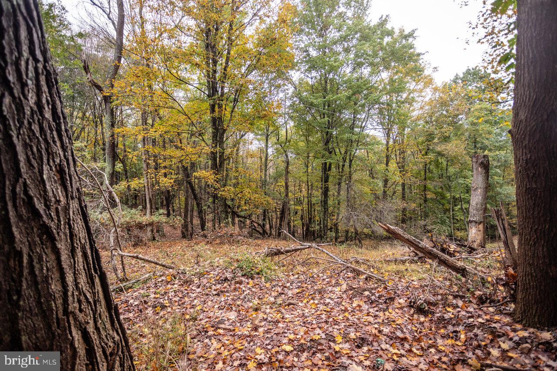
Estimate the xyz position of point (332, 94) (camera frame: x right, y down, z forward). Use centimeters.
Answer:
(345, -582, 1481)

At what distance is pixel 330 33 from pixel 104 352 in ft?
58.9

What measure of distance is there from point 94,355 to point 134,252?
361 inches

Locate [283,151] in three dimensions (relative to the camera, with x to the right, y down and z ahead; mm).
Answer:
(358, -2691, 18203)

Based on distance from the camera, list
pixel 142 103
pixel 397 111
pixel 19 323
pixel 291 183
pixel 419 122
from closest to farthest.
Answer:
pixel 19 323 < pixel 142 103 < pixel 397 111 < pixel 419 122 < pixel 291 183

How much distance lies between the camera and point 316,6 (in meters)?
14.5

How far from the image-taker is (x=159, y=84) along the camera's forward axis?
10656mm

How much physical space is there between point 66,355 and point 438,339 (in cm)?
426

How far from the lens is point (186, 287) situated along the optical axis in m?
5.66

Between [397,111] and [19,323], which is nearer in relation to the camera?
[19,323]

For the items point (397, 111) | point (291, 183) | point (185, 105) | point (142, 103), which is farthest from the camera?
point (291, 183)

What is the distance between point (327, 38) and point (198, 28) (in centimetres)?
832

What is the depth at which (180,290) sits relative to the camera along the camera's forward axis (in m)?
5.52

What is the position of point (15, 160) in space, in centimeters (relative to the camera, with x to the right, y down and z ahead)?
(-144, -14, 127)

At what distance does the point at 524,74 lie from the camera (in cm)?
279

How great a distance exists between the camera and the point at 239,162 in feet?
69.7

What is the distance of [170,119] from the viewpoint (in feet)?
37.1

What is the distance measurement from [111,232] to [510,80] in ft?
27.8

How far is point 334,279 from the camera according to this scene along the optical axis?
6055 millimetres

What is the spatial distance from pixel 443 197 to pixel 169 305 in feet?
73.8

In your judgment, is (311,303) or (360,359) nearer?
(360,359)

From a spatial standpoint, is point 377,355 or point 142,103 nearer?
point 377,355

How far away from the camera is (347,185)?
53.0 ft
